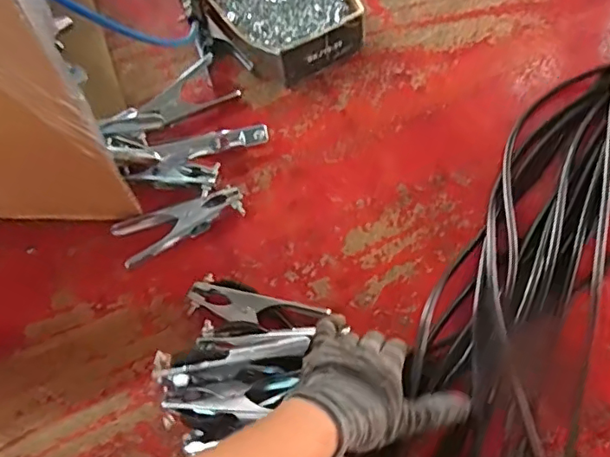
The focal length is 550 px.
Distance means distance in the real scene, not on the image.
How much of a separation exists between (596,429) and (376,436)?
0.742 ft

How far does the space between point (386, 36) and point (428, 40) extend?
0.054m

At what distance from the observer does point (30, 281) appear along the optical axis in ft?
1.844

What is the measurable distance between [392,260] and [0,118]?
0.393 meters

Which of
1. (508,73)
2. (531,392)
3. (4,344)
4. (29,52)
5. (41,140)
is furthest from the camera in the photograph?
(508,73)

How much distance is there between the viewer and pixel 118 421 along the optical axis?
1.630 feet

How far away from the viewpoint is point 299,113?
66.5cm

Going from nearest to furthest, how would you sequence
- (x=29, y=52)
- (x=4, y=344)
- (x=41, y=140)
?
1. (x=29, y=52)
2. (x=4, y=344)
3. (x=41, y=140)

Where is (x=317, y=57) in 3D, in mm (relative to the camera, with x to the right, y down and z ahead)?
(17, -203, 674)

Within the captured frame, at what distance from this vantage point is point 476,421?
445 mm

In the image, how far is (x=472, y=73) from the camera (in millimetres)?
680

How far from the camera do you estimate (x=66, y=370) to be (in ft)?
1.716

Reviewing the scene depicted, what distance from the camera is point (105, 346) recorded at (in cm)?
53.1

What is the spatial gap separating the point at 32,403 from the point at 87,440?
6.4 cm

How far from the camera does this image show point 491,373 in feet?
1.522

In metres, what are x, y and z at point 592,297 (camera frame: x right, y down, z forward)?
(0.272, 0.065, 0.500)

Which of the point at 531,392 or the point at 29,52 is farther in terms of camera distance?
the point at 531,392

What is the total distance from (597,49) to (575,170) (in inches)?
8.25

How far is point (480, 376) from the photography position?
0.462m

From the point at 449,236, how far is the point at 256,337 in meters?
0.230

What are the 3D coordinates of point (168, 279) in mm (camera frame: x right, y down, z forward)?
(-136, 52, 565)

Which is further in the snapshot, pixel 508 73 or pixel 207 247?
pixel 508 73

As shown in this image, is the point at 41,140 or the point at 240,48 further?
the point at 240,48
